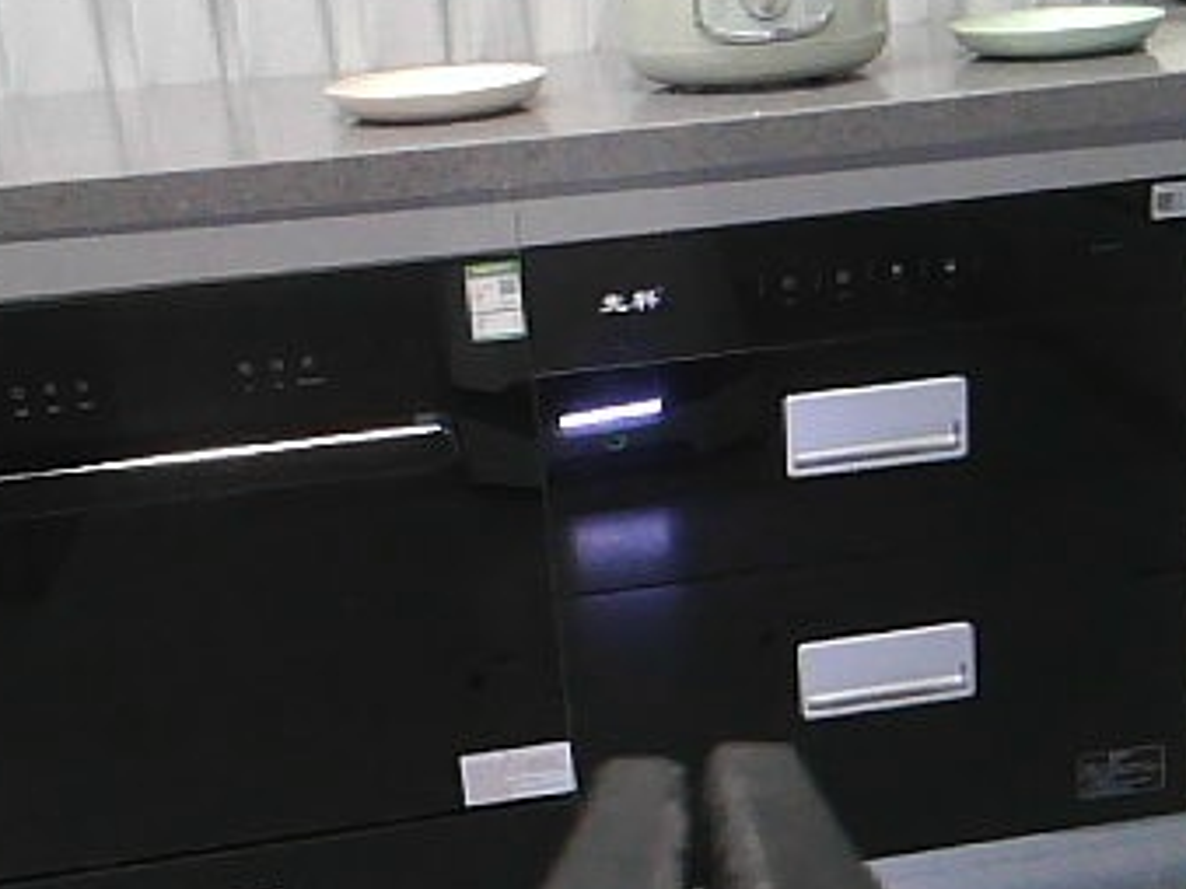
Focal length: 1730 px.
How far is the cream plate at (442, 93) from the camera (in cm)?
147.0
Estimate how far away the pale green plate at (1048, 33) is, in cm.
154.2
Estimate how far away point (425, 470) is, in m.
1.42
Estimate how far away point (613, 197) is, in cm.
139.6
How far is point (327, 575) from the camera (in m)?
1.45
